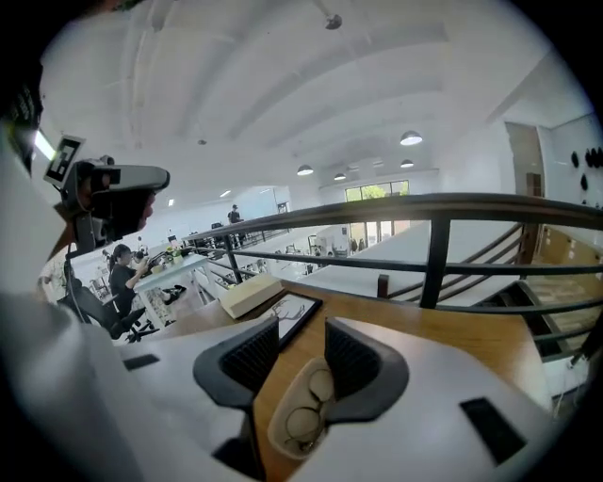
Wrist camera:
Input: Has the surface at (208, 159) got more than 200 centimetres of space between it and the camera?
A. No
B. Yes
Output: B
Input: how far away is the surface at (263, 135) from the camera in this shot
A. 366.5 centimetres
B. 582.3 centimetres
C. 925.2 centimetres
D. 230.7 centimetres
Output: A
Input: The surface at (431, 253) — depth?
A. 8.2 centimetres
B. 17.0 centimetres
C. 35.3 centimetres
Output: C
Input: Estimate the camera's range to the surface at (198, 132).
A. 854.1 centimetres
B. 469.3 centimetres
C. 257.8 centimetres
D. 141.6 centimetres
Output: C
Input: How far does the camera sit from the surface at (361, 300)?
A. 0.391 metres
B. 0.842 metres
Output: A
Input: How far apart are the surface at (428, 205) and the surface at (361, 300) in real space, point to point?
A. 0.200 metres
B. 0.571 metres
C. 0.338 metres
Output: C
